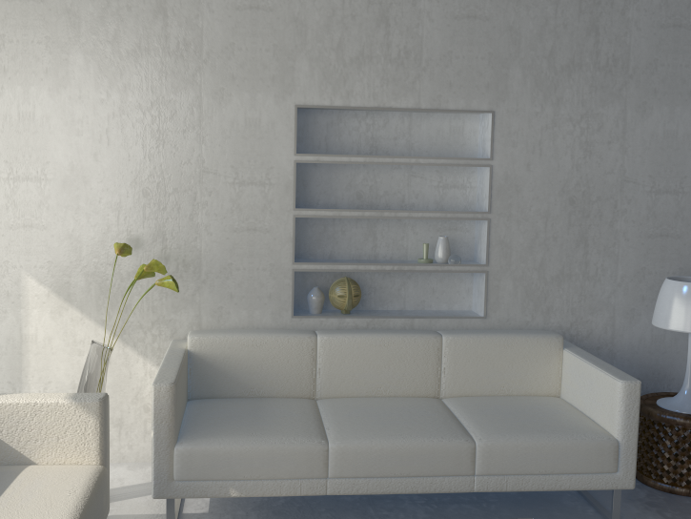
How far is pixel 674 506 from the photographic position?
360 cm

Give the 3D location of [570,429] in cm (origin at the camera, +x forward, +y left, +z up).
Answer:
(336, -89, -67)

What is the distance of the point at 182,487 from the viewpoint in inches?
124

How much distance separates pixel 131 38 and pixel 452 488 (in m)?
2.36

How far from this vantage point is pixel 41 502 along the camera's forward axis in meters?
2.52

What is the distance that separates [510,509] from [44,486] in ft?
6.14

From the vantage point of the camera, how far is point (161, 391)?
3.10 meters

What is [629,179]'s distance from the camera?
408 centimetres

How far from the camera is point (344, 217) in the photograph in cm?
393

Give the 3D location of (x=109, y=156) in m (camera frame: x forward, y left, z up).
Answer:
(3.79, 1.06, 0.46)

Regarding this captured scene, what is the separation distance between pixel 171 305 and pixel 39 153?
895 millimetres

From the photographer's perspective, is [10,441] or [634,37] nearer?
[10,441]

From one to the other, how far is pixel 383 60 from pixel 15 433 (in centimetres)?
223

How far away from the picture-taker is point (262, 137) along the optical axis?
3.85 meters

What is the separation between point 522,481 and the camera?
3.30 meters

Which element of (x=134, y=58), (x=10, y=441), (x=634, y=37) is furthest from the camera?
(x=634, y=37)

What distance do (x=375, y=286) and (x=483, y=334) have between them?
0.63 metres

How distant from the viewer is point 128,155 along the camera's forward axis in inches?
149

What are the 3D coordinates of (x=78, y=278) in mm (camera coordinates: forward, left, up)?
(3832, 1212, -84)

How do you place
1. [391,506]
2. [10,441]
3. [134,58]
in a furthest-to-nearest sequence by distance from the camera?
[134,58] > [391,506] > [10,441]

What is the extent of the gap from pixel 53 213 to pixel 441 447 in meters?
1.99

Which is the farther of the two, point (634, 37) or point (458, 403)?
point (634, 37)

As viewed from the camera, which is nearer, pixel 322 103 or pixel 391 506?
pixel 391 506
